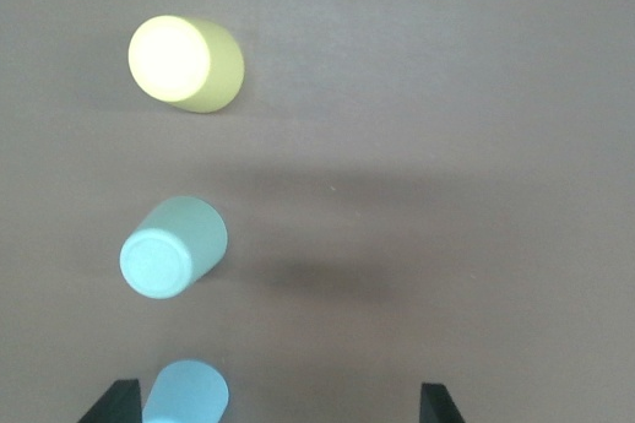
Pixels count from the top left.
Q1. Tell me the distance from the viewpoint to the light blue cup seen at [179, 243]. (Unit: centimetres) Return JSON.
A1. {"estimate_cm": 35.0}

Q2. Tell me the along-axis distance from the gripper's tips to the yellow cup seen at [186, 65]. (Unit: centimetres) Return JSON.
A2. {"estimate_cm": 17.3}

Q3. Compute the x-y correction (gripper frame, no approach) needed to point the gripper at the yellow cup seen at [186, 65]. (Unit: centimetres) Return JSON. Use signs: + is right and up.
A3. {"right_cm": -7.5, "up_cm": 14.6}

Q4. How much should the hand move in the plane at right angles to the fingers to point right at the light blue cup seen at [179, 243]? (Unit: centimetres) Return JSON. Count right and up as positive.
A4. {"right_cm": -8.9, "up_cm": 2.2}

